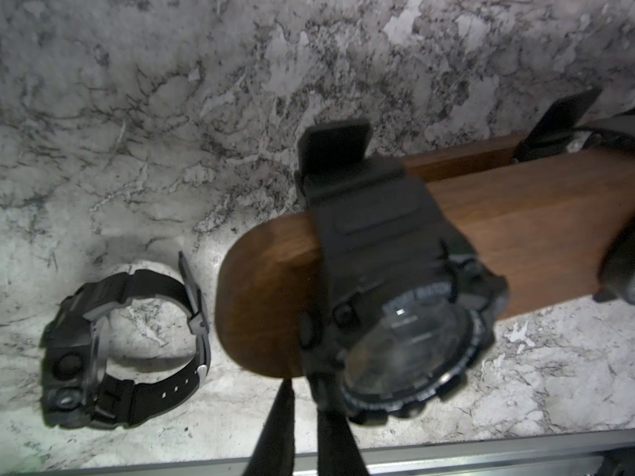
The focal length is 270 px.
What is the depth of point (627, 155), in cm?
8.8
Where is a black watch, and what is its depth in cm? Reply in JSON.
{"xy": [86, 398], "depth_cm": 11.5}
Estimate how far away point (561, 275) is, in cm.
9.1
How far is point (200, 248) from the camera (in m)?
0.150
